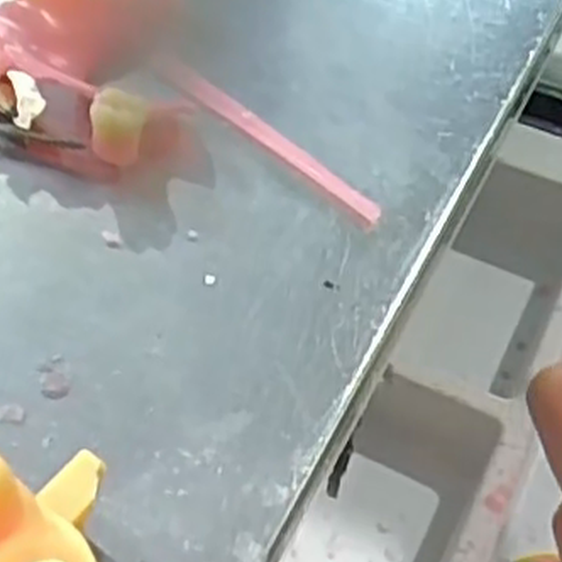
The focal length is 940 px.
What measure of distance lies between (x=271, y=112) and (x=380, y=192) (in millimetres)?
34

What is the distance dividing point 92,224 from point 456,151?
0.080m

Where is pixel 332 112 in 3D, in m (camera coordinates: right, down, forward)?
(0.012, -0.038, 0.212)

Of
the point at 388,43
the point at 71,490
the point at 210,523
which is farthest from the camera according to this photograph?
the point at 388,43

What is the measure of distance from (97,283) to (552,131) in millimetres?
308

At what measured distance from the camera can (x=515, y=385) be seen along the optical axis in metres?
0.378

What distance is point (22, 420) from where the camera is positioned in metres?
0.160

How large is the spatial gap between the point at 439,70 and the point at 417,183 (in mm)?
39

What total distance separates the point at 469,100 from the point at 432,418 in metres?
0.158

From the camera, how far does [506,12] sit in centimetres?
24.0

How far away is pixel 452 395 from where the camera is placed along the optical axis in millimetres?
340

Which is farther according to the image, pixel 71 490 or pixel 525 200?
pixel 525 200

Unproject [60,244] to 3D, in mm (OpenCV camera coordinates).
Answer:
(-43, -7, 184)

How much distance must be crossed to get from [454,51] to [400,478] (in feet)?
0.579

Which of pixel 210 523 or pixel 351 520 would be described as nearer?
pixel 210 523

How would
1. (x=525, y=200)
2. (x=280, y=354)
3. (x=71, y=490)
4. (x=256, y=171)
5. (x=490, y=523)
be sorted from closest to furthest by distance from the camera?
(x=71, y=490)
(x=280, y=354)
(x=256, y=171)
(x=490, y=523)
(x=525, y=200)

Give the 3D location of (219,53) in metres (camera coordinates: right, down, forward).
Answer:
(-0.015, -0.055, 0.225)

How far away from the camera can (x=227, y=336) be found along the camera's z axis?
0.572ft

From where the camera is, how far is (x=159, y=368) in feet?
0.553

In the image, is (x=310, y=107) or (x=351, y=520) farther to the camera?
(x=351, y=520)

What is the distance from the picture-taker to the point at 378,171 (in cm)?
20.1

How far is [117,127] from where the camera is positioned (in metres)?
0.189

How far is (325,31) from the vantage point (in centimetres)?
22.8
